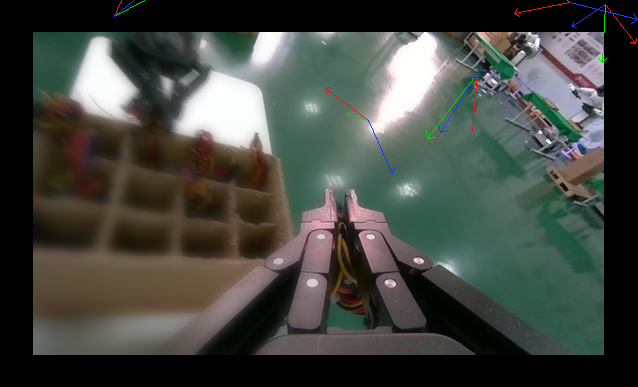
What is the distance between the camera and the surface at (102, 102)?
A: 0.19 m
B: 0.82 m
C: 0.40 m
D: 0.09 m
B
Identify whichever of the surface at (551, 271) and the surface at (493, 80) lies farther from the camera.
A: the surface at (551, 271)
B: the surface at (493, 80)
B
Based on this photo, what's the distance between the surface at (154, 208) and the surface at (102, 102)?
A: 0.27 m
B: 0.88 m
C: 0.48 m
C
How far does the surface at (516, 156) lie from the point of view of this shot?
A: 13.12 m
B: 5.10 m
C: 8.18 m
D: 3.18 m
B
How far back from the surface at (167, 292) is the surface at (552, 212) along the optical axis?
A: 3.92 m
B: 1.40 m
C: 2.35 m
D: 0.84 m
A
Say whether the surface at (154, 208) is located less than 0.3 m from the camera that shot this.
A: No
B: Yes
A
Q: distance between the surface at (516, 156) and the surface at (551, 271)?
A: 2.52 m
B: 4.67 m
A
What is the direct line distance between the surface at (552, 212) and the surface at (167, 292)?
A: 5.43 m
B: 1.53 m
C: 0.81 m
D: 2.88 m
A
